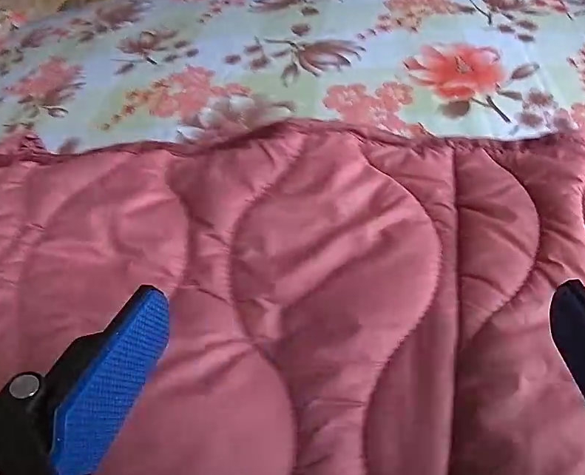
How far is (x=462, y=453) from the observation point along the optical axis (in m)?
0.14

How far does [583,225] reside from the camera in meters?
0.17

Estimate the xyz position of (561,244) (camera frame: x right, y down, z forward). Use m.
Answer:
(0.110, 0.006, 0.168)

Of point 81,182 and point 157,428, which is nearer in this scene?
point 157,428

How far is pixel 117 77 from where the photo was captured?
36.7cm

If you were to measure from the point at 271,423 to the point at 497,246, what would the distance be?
4.40 inches

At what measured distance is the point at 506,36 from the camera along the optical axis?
0.33 metres

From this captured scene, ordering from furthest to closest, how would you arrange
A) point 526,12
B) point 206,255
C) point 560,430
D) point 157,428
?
point 526,12
point 206,255
point 157,428
point 560,430

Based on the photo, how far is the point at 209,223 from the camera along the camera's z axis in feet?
0.67

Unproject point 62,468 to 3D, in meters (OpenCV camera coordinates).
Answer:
(-0.041, 0.041, 0.065)

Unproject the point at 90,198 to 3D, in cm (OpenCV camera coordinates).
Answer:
(-10.3, -1.6, 21.7)

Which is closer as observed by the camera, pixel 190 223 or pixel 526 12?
pixel 190 223

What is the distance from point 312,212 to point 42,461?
0.16 meters

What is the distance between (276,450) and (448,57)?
30.0cm

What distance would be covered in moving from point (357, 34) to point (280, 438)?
0.32 meters

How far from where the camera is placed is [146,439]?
0.513 feet

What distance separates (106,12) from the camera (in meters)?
0.46

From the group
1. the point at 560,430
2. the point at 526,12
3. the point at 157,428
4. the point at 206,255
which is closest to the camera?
the point at 560,430

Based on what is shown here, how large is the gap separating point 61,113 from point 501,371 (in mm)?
370

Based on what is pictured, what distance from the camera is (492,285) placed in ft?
0.54

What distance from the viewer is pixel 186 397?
0.17 m

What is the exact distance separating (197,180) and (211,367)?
9.1 cm

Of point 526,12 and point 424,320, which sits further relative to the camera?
point 526,12
